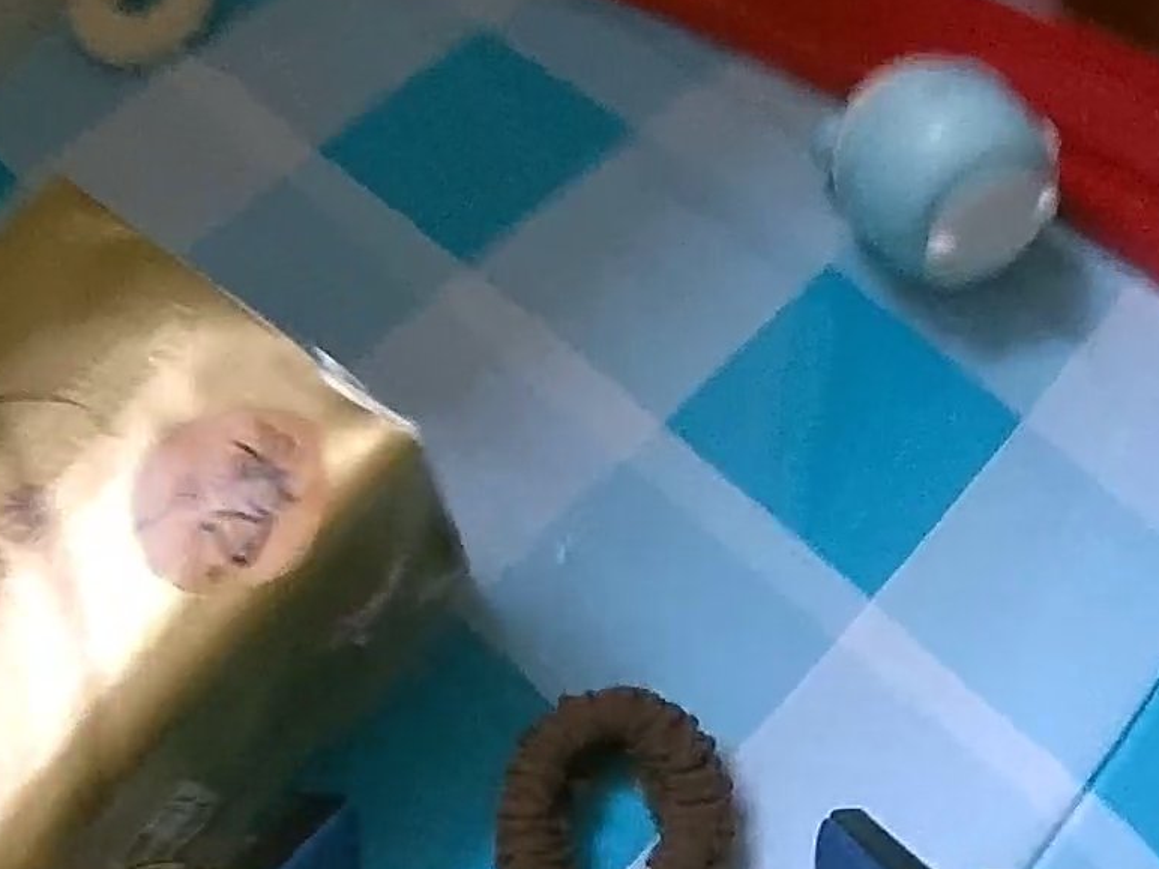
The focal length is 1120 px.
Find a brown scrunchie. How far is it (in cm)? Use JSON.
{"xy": [683, 779], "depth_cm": 18.2}
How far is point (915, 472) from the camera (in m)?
0.215
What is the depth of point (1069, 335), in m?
0.227
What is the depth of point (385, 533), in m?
0.160
